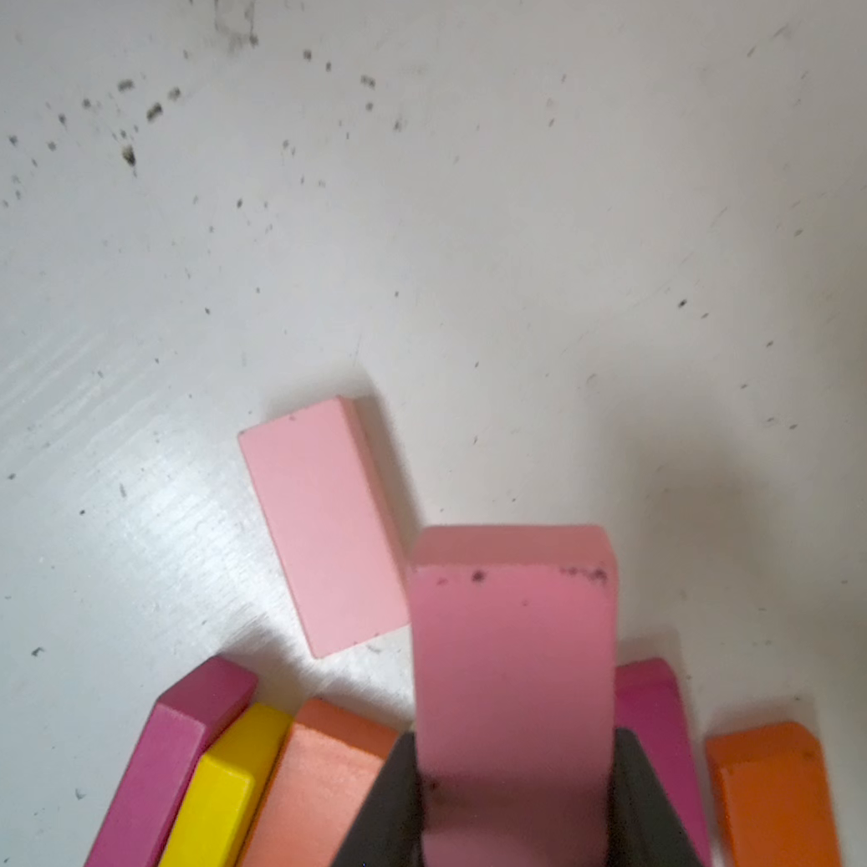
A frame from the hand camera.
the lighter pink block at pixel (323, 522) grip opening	3 centimetres
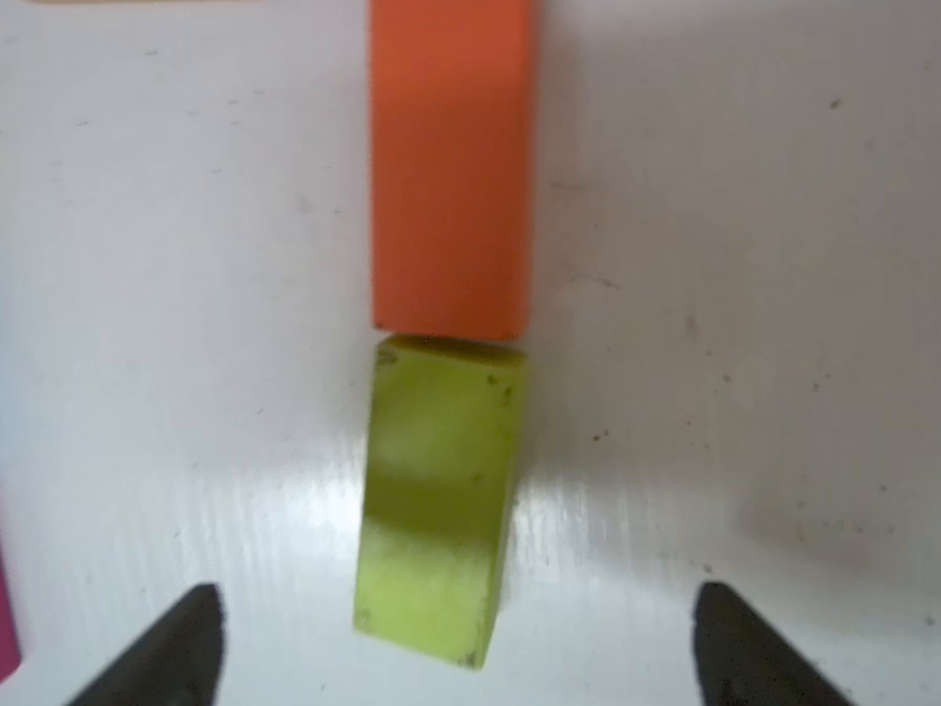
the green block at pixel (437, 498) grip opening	3 centimetres
